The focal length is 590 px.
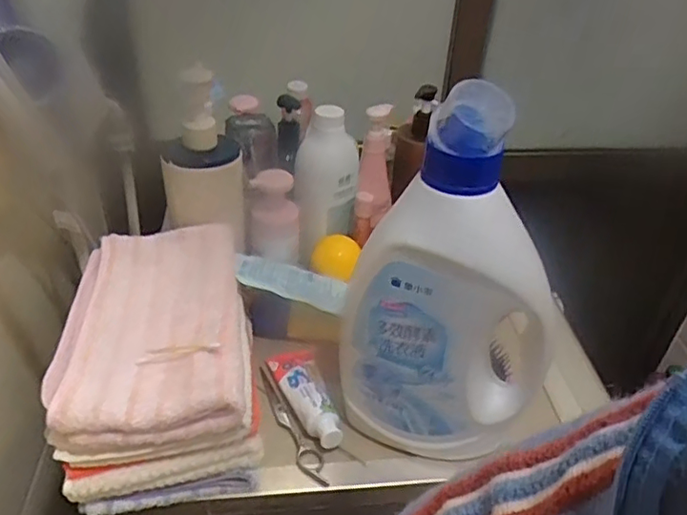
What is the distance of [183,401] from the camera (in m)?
0.469

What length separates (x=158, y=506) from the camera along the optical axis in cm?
51.8

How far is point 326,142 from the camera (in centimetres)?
70.7

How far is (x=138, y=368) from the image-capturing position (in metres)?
0.504

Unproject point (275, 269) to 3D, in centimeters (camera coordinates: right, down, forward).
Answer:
(-7.9, 1.4, 68.0)

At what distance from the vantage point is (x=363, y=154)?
0.797m

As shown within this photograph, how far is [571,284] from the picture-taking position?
4.661 feet

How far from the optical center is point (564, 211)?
1.172m

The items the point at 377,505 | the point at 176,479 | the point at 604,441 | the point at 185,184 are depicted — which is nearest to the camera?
the point at 604,441

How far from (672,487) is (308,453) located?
0.417 meters

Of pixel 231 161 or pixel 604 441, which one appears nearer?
pixel 604 441

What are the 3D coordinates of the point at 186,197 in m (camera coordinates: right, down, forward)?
(-0.171, -0.065, 0.641)

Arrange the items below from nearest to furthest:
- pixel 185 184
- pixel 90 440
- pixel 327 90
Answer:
pixel 90 440, pixel 185 184, pixel 327 90

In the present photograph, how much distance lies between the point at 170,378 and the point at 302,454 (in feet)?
0.514

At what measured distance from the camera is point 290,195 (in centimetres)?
69.7

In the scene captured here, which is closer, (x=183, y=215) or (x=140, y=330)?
(x=140, y=330)

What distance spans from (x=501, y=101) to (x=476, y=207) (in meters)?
0.088

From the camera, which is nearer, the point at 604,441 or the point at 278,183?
the point at 604,441

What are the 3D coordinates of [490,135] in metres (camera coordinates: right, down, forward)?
(0.107, -0.088, 0.426)

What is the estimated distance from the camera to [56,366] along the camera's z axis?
0.505 m

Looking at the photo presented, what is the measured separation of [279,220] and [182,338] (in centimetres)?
21.9

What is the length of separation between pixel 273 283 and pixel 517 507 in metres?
0.399
